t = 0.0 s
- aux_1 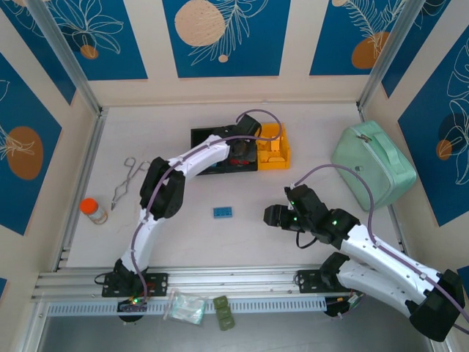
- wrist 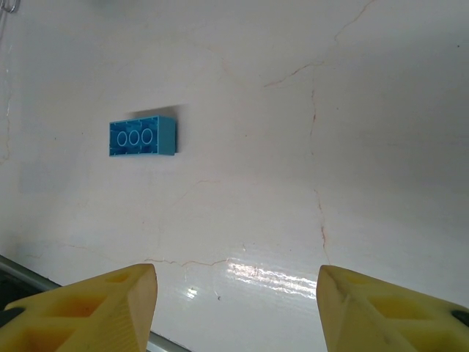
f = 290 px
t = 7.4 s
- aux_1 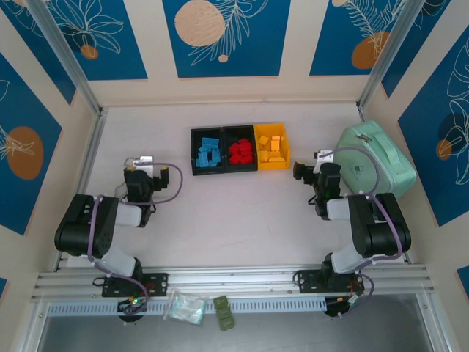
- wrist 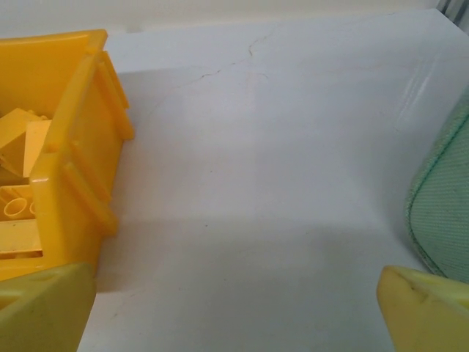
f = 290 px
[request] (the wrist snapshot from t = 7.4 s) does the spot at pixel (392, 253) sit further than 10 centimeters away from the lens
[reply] yes
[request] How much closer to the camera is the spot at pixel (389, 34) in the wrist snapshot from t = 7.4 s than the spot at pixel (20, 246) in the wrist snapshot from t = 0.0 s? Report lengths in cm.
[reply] 7.9 centimeters
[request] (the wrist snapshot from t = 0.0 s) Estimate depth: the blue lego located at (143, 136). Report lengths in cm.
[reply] 24.1 centimeters
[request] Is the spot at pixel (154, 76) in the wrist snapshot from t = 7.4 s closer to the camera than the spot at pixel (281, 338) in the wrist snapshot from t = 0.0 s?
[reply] no
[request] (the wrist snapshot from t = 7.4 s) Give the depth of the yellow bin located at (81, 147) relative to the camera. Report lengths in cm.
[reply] 14.8 centimeters
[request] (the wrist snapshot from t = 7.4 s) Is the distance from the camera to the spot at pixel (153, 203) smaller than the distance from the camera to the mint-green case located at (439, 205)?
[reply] no
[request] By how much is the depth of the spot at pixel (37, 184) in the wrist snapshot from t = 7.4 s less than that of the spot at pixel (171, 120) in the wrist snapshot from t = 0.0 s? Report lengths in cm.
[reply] 12.2 centimeters
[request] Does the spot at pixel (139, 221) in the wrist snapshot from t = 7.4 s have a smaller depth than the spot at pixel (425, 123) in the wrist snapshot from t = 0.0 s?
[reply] no
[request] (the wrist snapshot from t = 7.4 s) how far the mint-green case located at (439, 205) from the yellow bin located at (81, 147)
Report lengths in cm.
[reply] 18.3 centimeters
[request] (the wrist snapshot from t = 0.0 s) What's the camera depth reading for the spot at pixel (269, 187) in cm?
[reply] 20.3 centimeters
